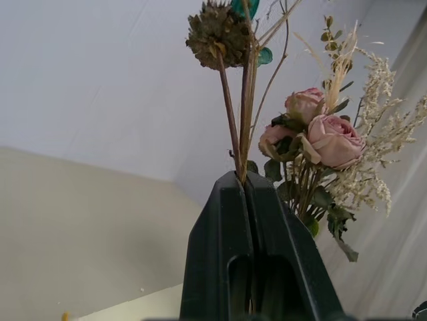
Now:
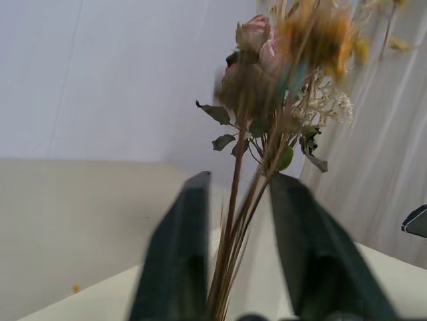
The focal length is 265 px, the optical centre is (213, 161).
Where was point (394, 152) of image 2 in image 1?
[399, 224]
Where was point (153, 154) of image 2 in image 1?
[162, 173]
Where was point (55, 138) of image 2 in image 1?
[73, 140]
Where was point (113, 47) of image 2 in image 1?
[151, 67]
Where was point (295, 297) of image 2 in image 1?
on the gripper
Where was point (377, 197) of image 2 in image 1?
[374, 267]
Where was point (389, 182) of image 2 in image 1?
[390, 254]
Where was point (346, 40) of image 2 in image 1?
moved
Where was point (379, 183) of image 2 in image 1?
[379, 253]
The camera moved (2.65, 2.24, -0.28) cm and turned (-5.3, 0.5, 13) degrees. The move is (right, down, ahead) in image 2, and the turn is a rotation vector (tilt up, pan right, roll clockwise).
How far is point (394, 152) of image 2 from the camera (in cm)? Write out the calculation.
In image 1: (399, 224)
Lens distortion: small
Without the rotation = (399, 224) rotated by (5.3, -0.5, -13) degrees = (400, 156)
Shift in x = 400 - 394 = 6 px, too small to triangulate
Depth by eye ≈ 111.8 cm
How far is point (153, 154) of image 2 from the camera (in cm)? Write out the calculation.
In image 1: (162, 173)
Lens distortion: small
Without the rotation = (162, 173) rotated by (5.3, -0.5, -13) degrees = (161, 160)
Shift in x = 161 - 153 = 8 px, too small to triangulate
Depth by eye ≈ 86.5 cm
